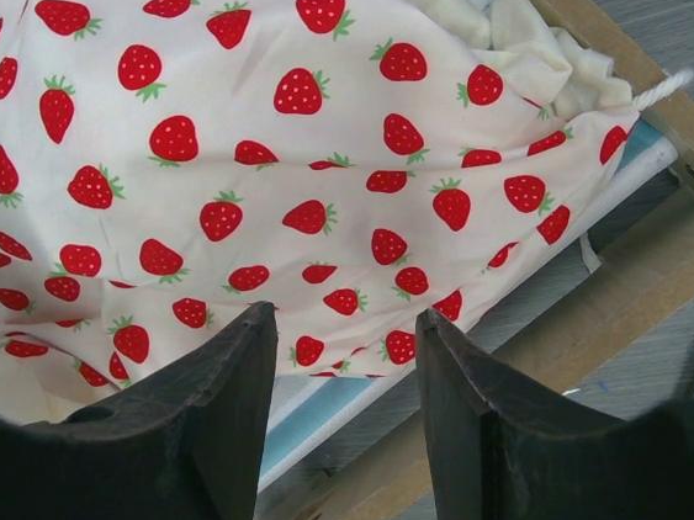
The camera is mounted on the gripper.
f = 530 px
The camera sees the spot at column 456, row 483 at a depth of 8.9 centimetres.
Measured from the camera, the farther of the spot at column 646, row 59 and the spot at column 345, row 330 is the spot at column 345, row 330.
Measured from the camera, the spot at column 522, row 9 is 22.7 centimetres away.
